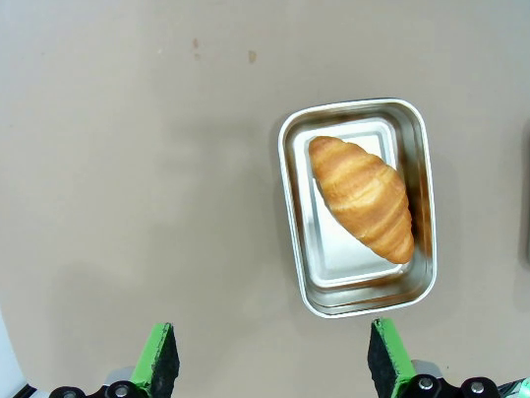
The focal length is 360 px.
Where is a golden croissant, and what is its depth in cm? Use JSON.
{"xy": [363, 191], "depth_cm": 29.2}
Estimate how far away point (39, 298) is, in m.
0.391
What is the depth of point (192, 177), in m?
0.348
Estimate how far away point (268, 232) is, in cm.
35.6
